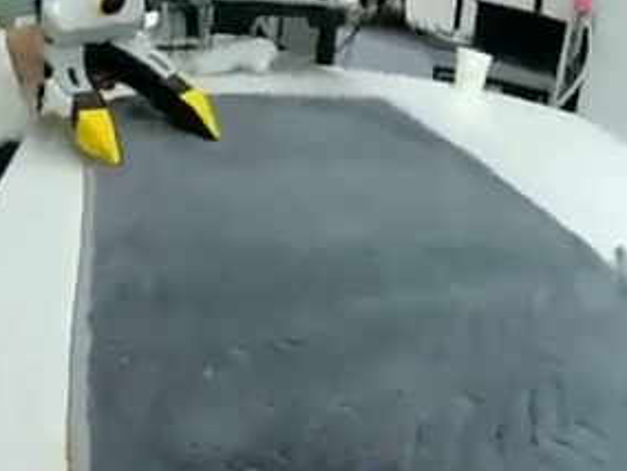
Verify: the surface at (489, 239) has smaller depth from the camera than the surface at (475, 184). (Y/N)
Y

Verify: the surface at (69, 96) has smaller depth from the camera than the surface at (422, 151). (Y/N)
Y

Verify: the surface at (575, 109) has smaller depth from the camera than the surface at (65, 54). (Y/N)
N

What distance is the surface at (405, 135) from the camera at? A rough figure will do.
46 cm

